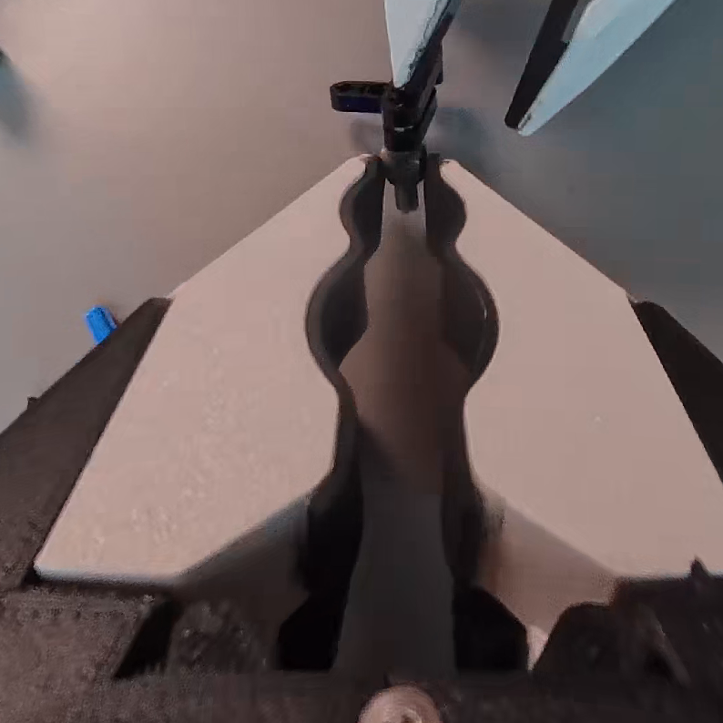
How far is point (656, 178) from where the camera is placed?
15.8cm

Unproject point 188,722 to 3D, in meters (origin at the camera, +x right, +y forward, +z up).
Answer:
(-0.011, 0.057, -0.024)

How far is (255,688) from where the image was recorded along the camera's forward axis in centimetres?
5.9

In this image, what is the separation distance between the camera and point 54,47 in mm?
162

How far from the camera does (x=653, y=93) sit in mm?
160

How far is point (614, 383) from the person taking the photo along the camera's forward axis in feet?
0.27

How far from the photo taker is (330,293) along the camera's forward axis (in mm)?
99

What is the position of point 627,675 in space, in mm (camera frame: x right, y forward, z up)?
(22, 63, -24)

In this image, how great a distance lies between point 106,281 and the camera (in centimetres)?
15.6

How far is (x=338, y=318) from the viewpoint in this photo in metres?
0.10

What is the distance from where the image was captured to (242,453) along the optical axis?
0.08 meters

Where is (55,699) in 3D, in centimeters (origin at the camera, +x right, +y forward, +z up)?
(-2.3, 6.3, -2.4)
